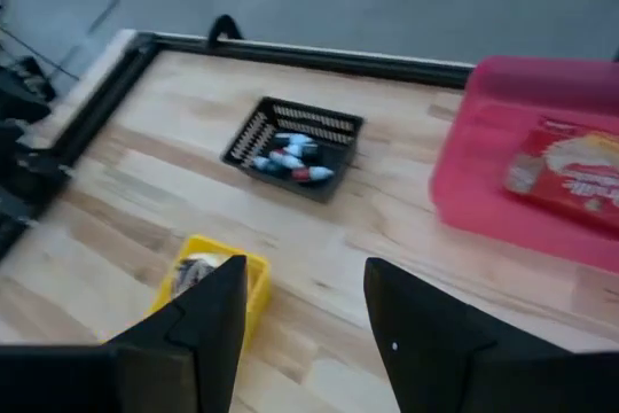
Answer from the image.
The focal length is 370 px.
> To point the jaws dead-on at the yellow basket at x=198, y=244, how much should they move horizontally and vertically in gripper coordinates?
9.7 cm to the left; 13.9 cm down
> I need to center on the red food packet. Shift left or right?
right
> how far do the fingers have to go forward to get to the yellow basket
29.9 cm
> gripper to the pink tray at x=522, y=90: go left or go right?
right
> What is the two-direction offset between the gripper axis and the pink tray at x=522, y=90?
26.8 cm to the right; 3.4 cm up
